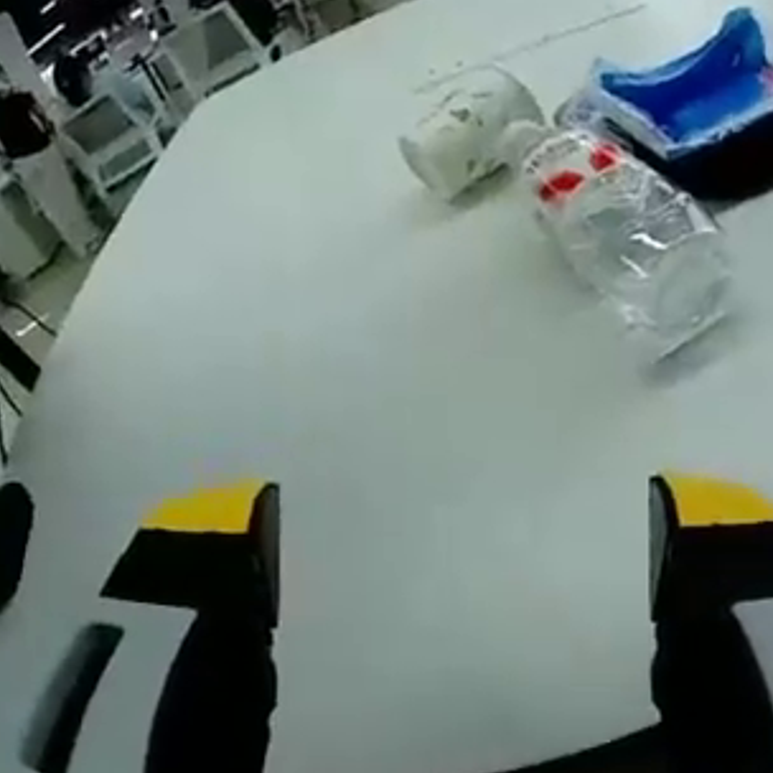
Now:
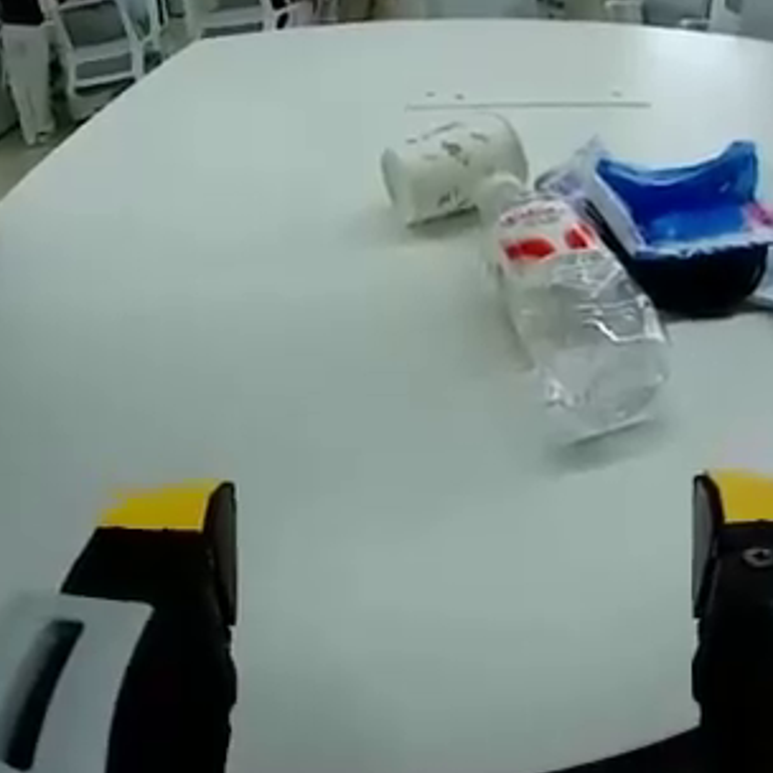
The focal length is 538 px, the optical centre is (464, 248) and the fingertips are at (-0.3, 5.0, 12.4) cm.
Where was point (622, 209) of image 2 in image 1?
[639, 115]
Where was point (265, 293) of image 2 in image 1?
[333, 310]
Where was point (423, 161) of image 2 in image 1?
[438, 136]
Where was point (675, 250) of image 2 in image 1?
[704, 138]
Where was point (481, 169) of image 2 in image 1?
[497, 124]
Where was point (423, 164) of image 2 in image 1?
[438, 138]
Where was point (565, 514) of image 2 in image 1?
[668, 436]
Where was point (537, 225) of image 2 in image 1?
[560, 159]
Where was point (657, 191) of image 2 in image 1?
[668, 87]
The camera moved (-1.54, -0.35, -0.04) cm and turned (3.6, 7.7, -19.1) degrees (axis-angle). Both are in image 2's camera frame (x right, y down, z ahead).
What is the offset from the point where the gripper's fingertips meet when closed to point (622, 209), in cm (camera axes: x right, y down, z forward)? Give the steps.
In image 1: (639, 115)
Lens distortion: too large to triangulate
Depth by eye: about 29.4 cm
Right of the camera: about 8.9 cm
Down from the camera: about -2.2 cm
Offset = (right, down, depth) - fingertips = (8.9, -2.2, 29.4) - (-0.3, 5.0, 12.4) = (9.2, -7.2, 17.0) cm
Would closing now pinch that exact spot? no
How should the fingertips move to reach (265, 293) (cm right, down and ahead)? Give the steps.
In image 1: (333, 310)
Lens distortion: too large to triangulate
Depth by eye: about 30.4 cm
Right of the camera: about -11.8 cm
Down from the camera: about 2.7 cm
Offset = (right, down, depth) - fingertips = (-11.8, 2.7, 30.4) - (-0.3, 5.0, 12.4) = (-11.5, -2.3, 18.0) cm
Would closing now pinch that exact spot? no
